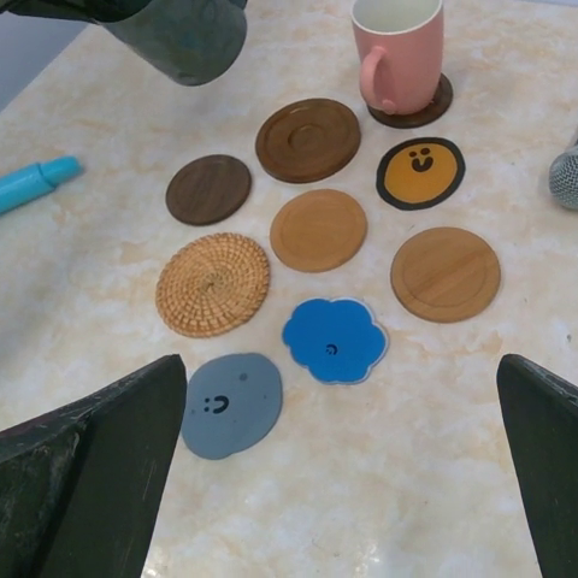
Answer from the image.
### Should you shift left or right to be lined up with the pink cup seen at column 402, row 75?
Right

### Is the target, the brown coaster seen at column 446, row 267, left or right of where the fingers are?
Right

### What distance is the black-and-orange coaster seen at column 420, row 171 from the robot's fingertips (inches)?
14.9 inches

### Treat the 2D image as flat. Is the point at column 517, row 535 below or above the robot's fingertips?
Below

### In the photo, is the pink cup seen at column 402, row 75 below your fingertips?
No

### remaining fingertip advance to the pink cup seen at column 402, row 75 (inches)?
14.9 inches

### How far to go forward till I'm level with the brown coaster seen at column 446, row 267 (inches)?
8.6 inches

